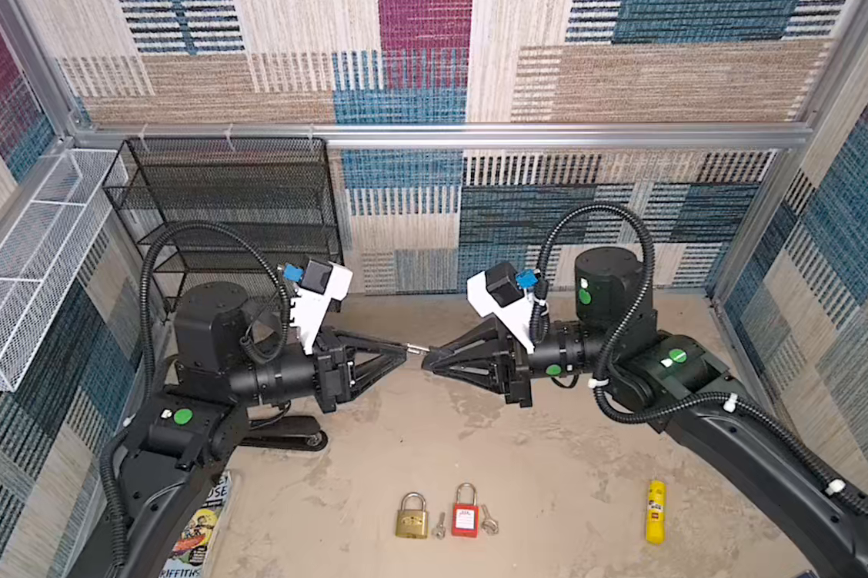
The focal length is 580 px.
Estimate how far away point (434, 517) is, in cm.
92.2
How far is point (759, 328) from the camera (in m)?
1.152
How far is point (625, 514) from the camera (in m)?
0.932
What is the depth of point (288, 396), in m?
0.580
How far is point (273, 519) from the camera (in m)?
0.925
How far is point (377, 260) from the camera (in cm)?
120.9
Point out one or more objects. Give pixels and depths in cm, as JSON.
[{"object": "brass padlock", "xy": [411, 523], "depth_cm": 90.2}, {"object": "red safety padlock", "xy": [465, 512], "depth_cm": 90.5}, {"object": "white wire mesh basket", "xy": [52, 236], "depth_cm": 85.5}, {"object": "black stapler", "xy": [316, 440], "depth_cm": 100.1}]
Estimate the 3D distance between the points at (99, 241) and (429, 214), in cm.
57.2
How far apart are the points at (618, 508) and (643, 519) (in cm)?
4.1
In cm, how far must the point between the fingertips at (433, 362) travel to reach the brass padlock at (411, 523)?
36.9
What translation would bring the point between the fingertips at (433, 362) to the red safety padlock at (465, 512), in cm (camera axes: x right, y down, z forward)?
5.6, 23.6, 27.1
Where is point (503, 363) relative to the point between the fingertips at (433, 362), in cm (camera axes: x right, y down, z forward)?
7.0, 0.0, -4.4
